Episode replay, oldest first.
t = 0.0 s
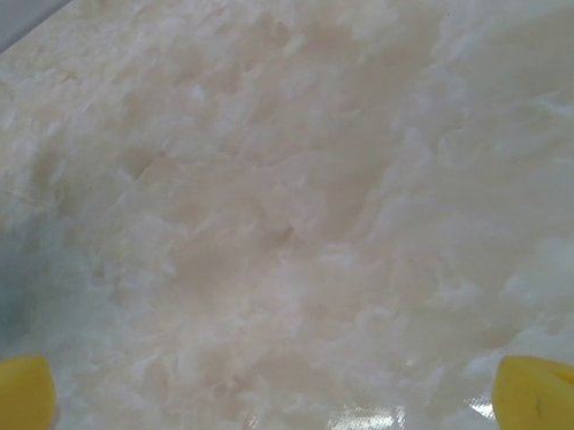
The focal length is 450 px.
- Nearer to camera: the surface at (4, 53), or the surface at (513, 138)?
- That's the surface at (513, 138).
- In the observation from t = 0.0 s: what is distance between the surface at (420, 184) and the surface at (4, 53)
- Straight line: 0.510 m.
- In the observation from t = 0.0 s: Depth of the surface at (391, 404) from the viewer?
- It's roughly 0.203 m from the lens.
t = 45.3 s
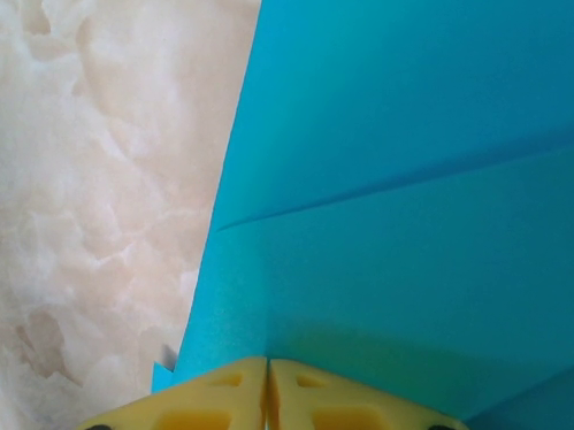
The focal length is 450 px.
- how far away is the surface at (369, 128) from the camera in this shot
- That's 0.068 m.
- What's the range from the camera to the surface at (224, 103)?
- Roughly 0.084 m.
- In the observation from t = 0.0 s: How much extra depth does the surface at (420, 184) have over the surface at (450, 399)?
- 0.035 m behind.
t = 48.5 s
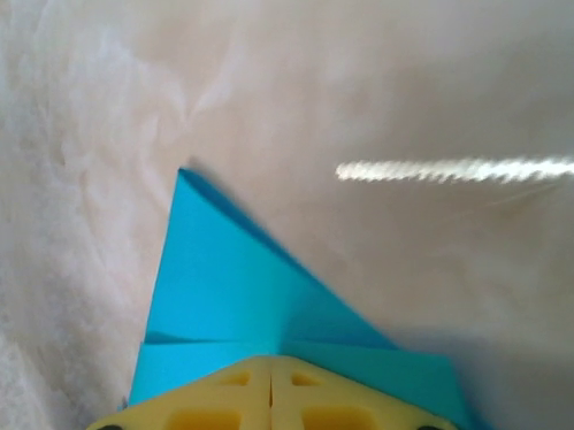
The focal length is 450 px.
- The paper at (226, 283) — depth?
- Roughly 0.102 m from the viewpoint.
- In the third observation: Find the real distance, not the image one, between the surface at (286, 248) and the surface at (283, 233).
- Close to 0.003 m.
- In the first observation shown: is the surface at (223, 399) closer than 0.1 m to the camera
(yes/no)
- no
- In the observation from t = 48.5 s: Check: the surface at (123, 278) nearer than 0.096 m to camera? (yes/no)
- no
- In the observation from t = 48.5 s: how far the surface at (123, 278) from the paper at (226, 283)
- ~0.056 m
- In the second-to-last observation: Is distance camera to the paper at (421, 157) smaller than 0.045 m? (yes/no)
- no
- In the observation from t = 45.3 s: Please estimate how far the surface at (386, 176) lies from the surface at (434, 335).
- Roughly 0.025 m in a straight line.
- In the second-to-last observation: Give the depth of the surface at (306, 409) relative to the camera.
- The surface at (306, 409) sits about 0.069 m away.
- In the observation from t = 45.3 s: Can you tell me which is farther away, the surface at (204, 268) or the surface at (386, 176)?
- The surface at (204, 268) is more distant.
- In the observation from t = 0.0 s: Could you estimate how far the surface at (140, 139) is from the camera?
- 0.338 m.
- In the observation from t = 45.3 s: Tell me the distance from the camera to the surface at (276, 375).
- That's 0.081 m.
